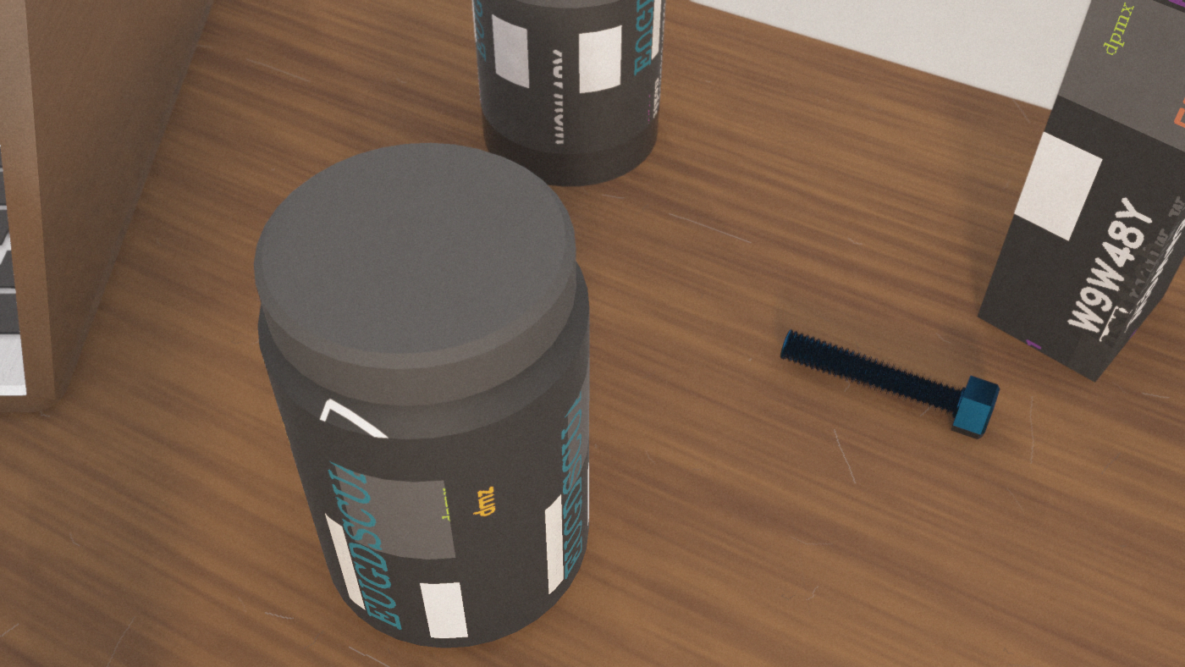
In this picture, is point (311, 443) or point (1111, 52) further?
point (1111, 52)

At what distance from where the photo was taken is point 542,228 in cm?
24.6

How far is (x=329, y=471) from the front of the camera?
9.98 inches

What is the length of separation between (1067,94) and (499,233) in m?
0.17

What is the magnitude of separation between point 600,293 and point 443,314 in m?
0.16

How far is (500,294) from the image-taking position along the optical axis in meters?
0.23

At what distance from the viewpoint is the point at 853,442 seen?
351 millimetres

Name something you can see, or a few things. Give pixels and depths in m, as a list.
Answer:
- bolt [849, 366]: 0.356 m

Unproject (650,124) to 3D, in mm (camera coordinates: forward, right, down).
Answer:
(426, 21, -74)

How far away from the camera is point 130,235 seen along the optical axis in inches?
16.03

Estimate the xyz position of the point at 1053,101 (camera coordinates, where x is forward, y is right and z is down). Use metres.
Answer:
(1.699, 0.651, -0.328)

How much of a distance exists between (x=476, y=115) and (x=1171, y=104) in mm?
243

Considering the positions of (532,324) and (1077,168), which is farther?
(1077,168)

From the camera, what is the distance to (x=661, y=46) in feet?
1.34

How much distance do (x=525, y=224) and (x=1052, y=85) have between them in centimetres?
165.7

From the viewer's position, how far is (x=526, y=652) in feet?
1.00

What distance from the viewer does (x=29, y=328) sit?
0.33 meters

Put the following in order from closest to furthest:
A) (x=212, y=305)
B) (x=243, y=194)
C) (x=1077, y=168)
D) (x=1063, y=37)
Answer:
(x=1077, y=168) → (x=212, y=305) → (x=243, y=194) → (x=1063, y=37)
